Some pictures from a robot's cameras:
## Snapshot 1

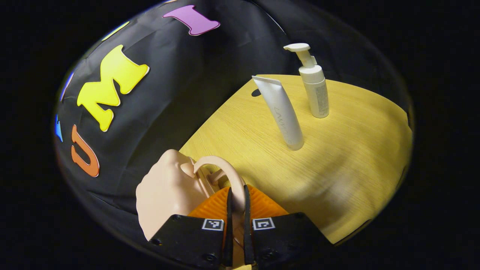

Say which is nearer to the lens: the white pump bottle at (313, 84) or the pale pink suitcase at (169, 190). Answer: the pale pink suitcase
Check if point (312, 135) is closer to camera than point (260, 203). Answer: nope
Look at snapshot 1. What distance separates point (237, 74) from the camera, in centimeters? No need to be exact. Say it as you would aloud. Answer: forty-eight centimetres
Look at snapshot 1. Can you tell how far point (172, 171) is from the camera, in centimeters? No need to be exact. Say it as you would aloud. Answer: fourteen centimetres
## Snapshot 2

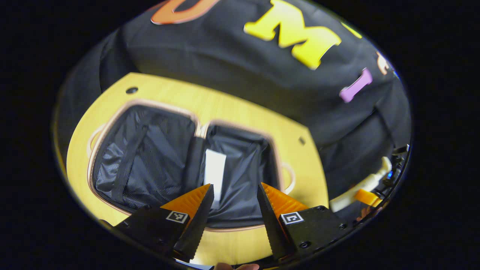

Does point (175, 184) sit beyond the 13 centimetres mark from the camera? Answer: yep
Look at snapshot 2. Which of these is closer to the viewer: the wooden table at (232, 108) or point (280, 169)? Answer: point (280, 169)
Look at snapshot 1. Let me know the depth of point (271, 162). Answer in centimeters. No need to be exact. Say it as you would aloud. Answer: twenty-two centimetres
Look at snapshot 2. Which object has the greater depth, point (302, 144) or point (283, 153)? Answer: point (302, 144)
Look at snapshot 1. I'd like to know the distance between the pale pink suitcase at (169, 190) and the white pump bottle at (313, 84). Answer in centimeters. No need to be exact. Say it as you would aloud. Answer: twenty-seven centimetres
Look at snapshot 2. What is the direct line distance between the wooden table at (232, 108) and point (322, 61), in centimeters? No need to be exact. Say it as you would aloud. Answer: forty-five centimetres
